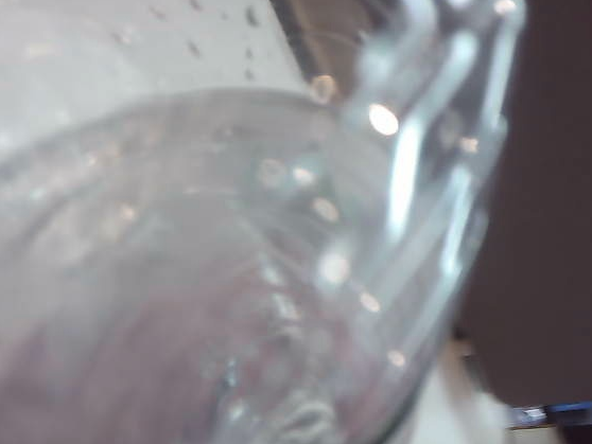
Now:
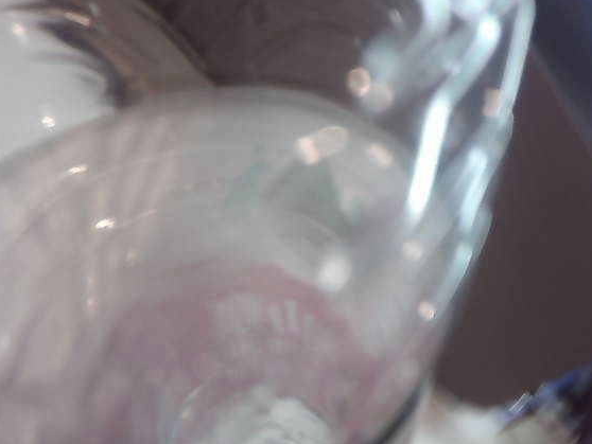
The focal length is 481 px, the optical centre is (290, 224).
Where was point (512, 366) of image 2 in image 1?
[557, 374]
